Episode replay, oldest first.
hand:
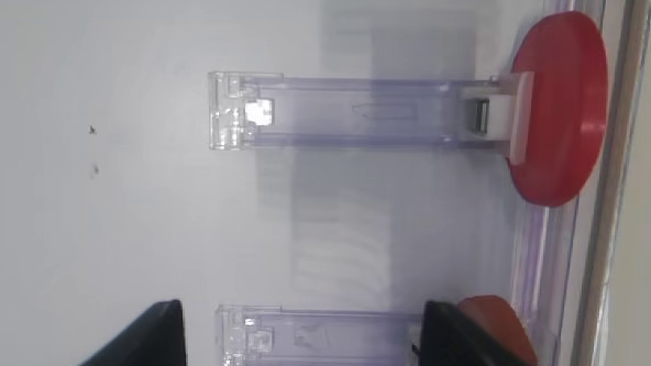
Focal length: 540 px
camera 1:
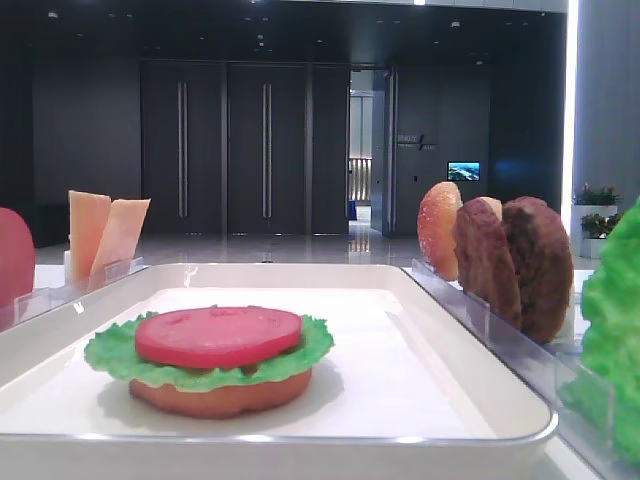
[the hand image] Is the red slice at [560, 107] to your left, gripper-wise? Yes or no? no
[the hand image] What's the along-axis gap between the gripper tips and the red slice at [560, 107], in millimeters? 102mm
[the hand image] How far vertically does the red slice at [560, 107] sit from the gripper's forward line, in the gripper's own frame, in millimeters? 27mm up
